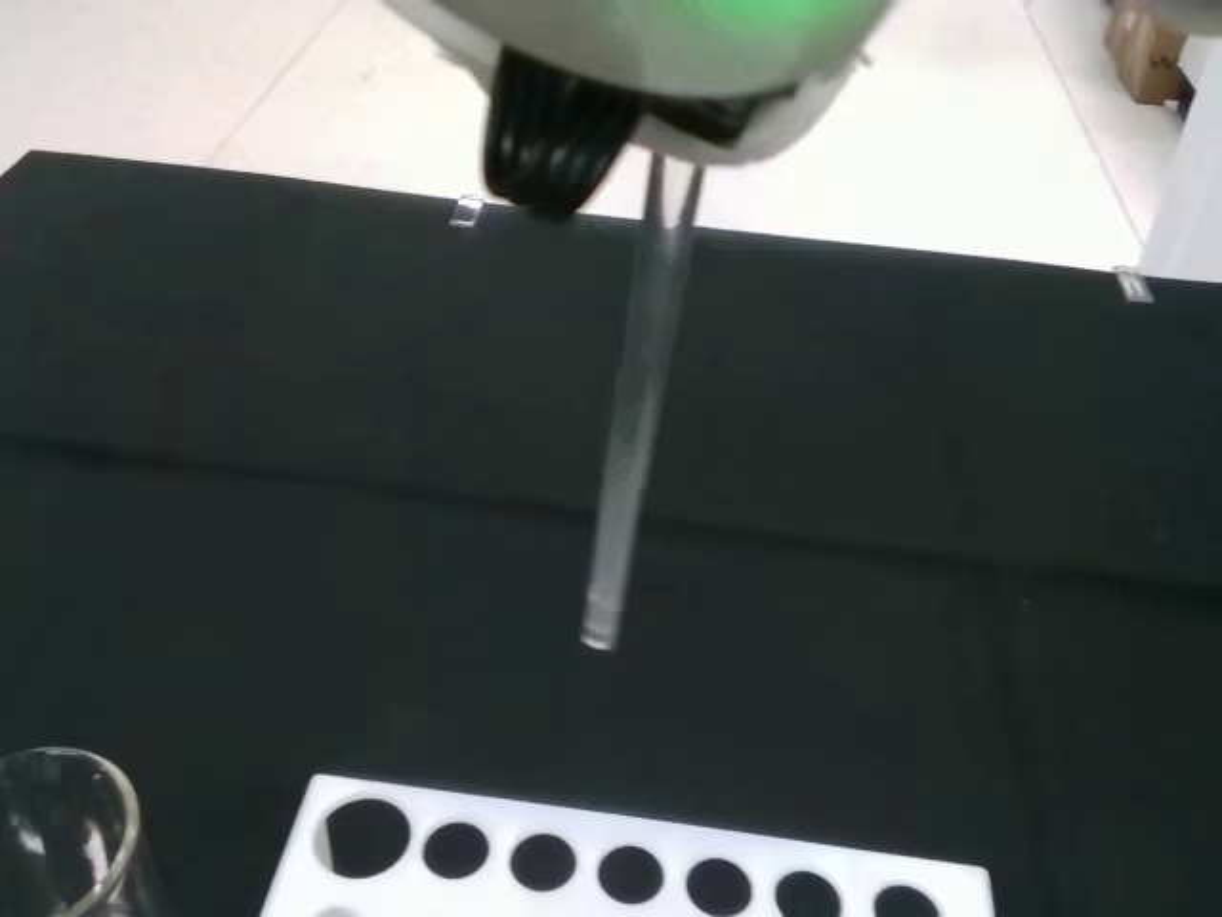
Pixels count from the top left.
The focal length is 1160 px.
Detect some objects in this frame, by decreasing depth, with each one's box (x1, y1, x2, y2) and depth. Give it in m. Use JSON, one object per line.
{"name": "brown cardboard box", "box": [1106, 0, 1186, 105], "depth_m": 2.846}
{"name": "clear glass beaker", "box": [0, 747, 168, 917], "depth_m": 0.409}

